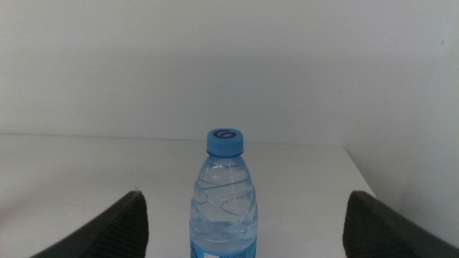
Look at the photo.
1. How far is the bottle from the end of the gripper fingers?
15.6 centimetres
